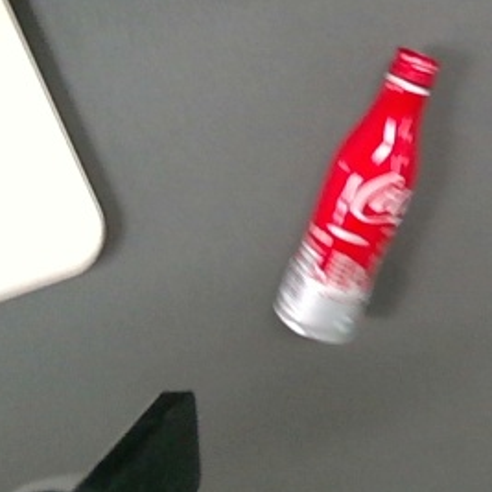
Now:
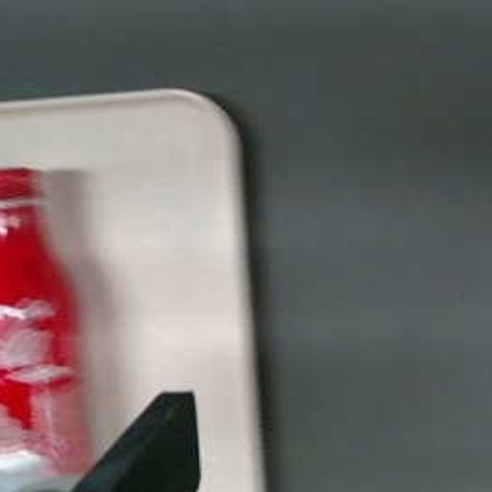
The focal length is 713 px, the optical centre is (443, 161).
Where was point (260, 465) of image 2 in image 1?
[87, 179]
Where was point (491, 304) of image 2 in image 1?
out of view
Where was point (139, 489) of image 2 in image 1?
on the gripper
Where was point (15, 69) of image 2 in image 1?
out of view
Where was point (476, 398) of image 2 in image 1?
[237, 67]
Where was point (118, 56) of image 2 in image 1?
out of view
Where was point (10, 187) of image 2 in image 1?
out of view
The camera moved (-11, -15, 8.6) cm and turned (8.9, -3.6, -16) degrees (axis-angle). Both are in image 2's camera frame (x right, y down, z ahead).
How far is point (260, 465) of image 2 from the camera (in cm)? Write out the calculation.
In image 1: (87, 179)
Lens distortion: small
Corrected for the turn = (87, 179) rotated by (-8.9, 3.6, 16) degrees = (133, 196)
Parallax in y = 196 - 465 = -269 px
Pixels from centre = 196 - 161 = 35 px
Depth = (focal length * move down - pixels from centre * move ahead) / parallax = (713 * (-15) - 35 * 8.6) / (-269) = (-10695 - 301) / (-269) = -10996 / (-269) = 40.9 cm
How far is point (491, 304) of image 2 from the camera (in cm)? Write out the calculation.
In image 1: out of view, so can't triangulate
Estimated depth ~ 38.6 cm
